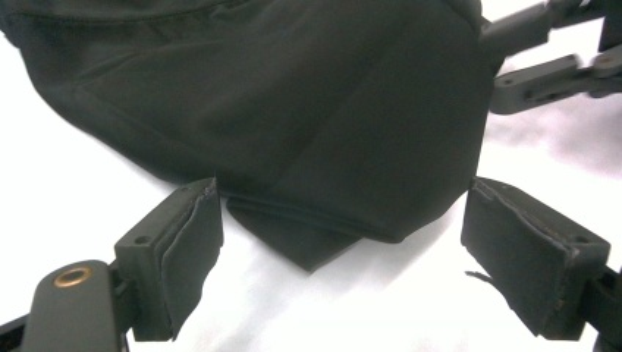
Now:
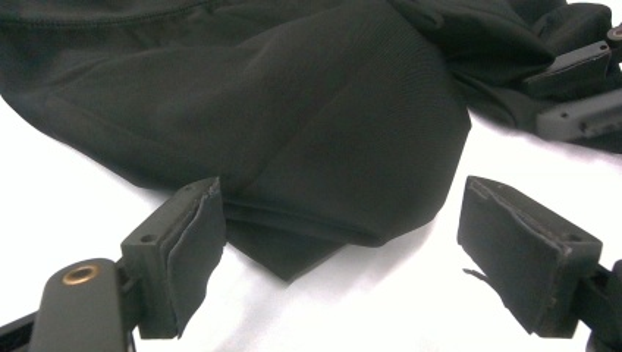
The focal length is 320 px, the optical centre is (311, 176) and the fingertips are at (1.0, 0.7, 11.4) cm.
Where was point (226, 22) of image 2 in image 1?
[246, 18]
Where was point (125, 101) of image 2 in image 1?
[152, 95]
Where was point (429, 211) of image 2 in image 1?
[441, 208]
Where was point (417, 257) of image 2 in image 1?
[432, 252]
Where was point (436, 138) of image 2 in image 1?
[453, 137]
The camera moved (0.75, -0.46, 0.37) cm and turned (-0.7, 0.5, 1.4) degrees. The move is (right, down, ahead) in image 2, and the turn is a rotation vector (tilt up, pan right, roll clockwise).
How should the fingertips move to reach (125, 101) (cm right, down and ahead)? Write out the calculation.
Match in image 1: (152, 95)
Lens distortion: small
Corrected for the turn = (152, 95) rotated by (0.7, -0.5, -1.4) degrees = (146, 94)
Disparity in x = 146 - 125 = 21 px
Pixels from centre = 146 - 311 = -165 px
Depth = (focal length × move right - pixels from centre × move ahead) / disparity = (320 × 0.75 - (-165) × 0.37) / 21 = (240 - (-61.05)) / 21 = 301.05 / 21 = 14.3 cm
Right of the camera = (x - centre x) × depth / focal length = (125 - 311) × 14.3 / 320 = -8.3 cm
Down from the camera = (y - centre y) × depth / focal length = (101 - 176) × 14.3 / 320 = -3.4 cm
Offset = (right, down, depth) - fingertips = (-8.3, -3.4, 14.3) - (1.0, 0.7, 11.4) = (-9.3, -4.1, 2.9) cm
Between the fingers? no
